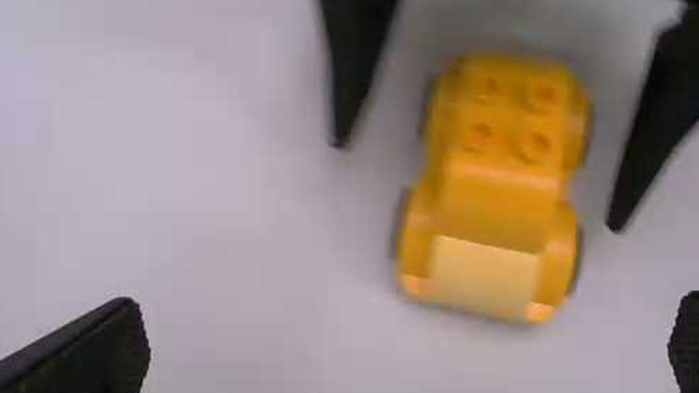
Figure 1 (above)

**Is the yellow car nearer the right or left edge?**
Right

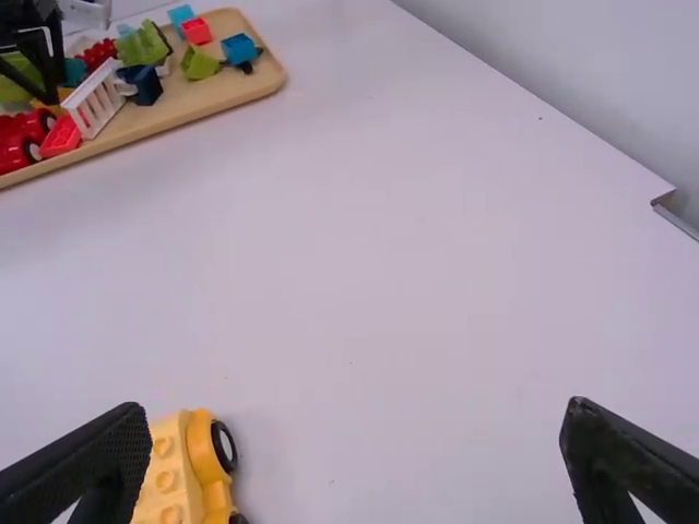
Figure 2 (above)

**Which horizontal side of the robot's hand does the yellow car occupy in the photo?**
Left

